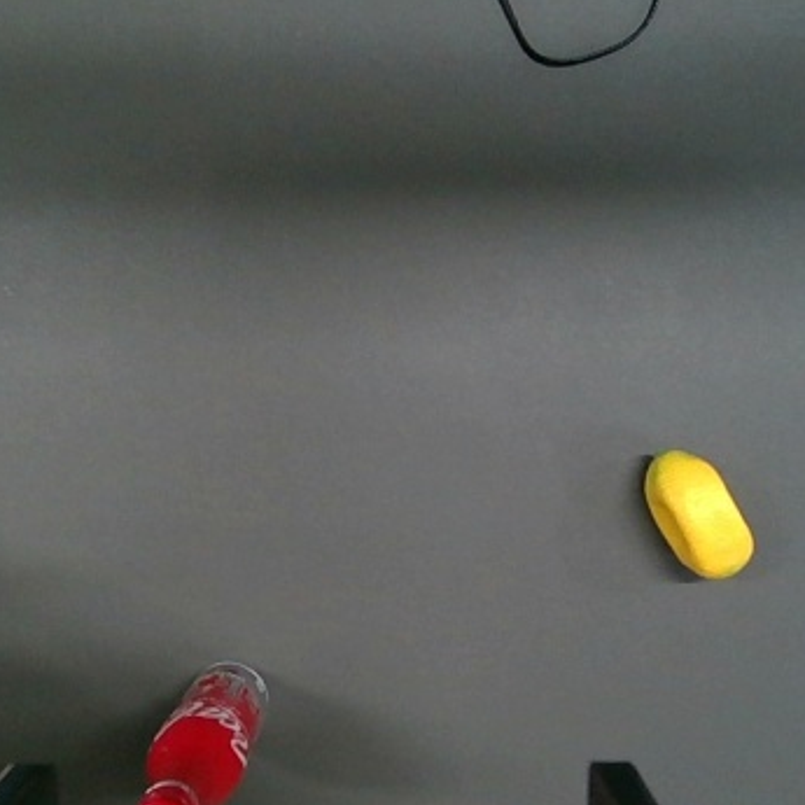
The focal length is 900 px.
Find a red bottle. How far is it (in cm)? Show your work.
Position in the image: (201, 750)
Edge pixels: (154, 737), (240, 780)
Size in pixels = √((240 − 154)² + (780 − 737)²) = 96 px
Physical size ≈ 5.1 cm
Distance = focal length × physical size / size in pixels = 900 × 5.1 / 96 = 47.8 cm
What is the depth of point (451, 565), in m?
0.60
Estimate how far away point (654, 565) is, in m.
0.60
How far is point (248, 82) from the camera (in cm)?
58.0
